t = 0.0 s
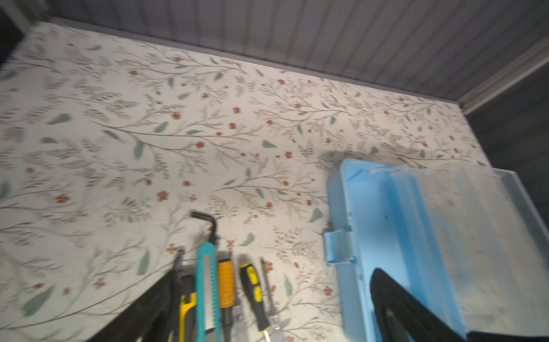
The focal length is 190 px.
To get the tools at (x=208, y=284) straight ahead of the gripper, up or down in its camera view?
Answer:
down
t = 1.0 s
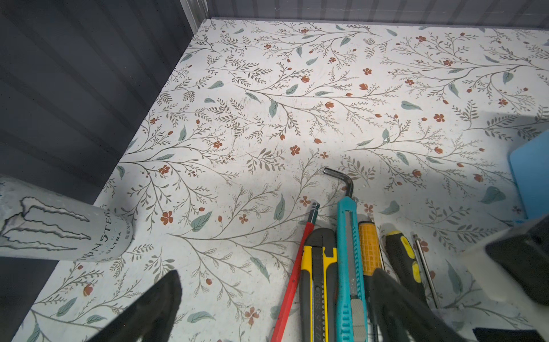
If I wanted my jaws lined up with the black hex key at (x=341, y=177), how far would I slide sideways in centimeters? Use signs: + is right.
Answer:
+10
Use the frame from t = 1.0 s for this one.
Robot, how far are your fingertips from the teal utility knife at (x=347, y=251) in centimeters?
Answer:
16
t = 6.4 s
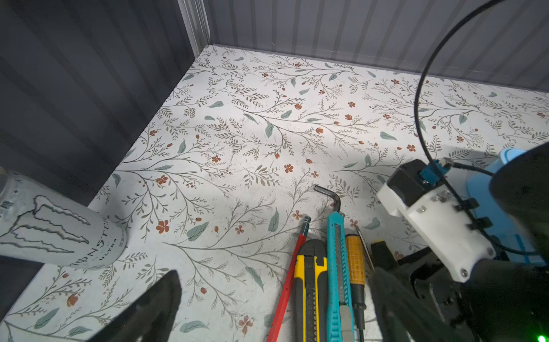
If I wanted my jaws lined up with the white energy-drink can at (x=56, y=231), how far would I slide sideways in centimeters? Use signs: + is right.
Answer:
-20
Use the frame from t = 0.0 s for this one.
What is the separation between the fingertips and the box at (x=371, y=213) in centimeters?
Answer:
35
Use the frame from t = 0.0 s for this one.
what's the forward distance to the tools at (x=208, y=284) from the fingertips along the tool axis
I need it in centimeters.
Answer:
11
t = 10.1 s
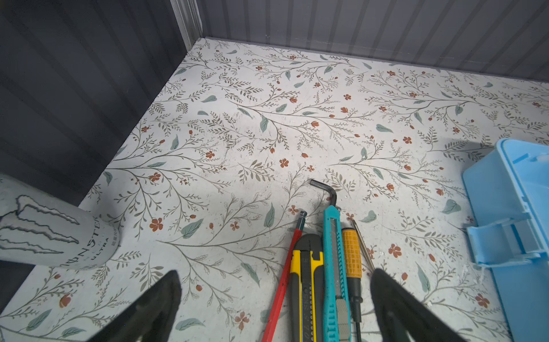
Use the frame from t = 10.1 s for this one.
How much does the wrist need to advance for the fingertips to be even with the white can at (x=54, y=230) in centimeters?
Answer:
8
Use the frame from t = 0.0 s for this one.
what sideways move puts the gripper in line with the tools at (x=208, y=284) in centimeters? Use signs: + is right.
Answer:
-9
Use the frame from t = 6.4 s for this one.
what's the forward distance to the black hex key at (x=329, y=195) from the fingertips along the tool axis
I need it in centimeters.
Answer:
19
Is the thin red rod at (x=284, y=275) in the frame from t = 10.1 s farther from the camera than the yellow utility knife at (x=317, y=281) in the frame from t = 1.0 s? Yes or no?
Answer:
Yes.
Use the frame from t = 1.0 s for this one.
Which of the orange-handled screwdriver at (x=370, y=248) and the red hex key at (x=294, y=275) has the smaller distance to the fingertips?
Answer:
red hex key
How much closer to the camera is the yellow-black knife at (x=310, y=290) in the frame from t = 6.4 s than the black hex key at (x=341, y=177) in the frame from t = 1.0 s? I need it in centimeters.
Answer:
5
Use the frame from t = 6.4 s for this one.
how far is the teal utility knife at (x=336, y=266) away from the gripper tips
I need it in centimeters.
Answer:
18
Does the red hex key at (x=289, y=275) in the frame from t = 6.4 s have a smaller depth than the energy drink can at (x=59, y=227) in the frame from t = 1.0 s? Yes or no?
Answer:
No.
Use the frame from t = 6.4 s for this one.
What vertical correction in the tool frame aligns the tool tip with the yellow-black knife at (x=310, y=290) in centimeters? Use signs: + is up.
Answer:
-13
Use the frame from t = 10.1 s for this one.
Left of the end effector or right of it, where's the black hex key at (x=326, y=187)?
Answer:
right
